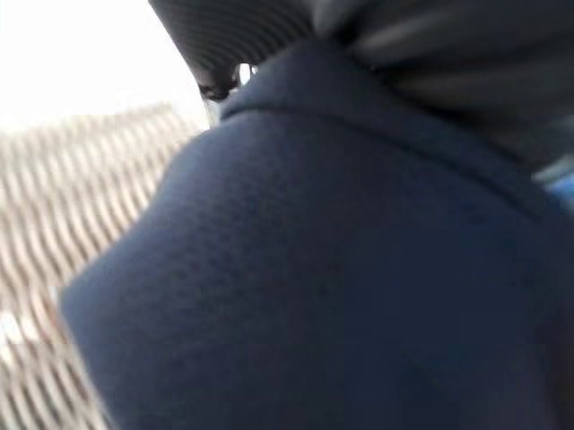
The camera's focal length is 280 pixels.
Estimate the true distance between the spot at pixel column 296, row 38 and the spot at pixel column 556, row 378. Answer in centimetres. 9.4 cm.
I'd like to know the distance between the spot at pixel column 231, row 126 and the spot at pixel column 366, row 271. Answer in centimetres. 4.0 cm.
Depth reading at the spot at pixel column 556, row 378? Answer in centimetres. 6.0 cm.
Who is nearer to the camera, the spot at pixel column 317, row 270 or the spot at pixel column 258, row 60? The spot at pixel column 317, row 270.
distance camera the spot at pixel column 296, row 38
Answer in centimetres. 6.6 cm.
